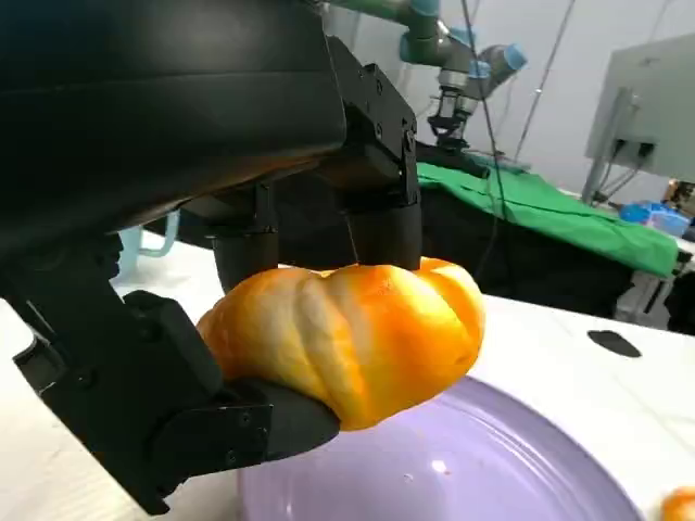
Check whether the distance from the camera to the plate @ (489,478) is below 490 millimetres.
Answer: Yes
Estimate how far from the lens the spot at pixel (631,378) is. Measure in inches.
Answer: 17
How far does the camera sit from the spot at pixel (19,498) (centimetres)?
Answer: 18
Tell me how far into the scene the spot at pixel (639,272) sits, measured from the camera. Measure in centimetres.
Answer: 78
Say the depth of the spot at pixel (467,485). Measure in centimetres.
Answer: 24
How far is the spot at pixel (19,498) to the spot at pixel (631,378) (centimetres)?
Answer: 50
